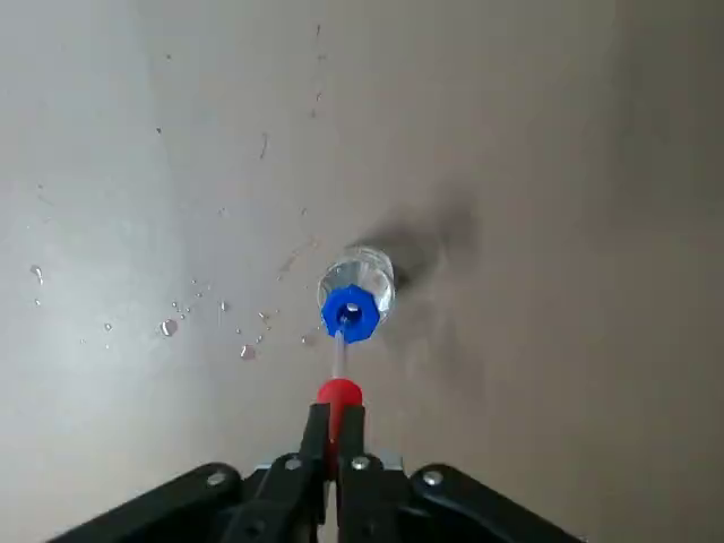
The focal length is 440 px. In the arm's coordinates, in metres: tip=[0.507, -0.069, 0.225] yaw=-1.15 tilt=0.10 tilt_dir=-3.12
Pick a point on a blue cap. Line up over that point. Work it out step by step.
Blue cap: pixel (350, 312)
Where the gripper would land: (357, 322)
Error right in the image ≈ -0.006 m
Error up in the image ≈ 0.005 m
Image right, in the arm's axes = (cos(yaw), sin(yaw)) = (cos(-1.15), sin(-1.15)) = (0.408, -0.913)
Image up, in the arm's axes = (-sin(yaw), cos(yaw)) = (0.913, 0.408)
Move = error right × image right + error up × image up = -0.006 × (0.408, -0.913) + 0.005 × (0.913, 0.408) = (0.002, 0.008) m
New position = tip + move = (0.507, -0.069) + (0.002, 0.008) = (0.509, -0.061) m
Length of the move = √(0.002² + 0.008²) = 0.008 m
Lined up before moving (within 0.02 m)? 0.008 < 0.02, so yes
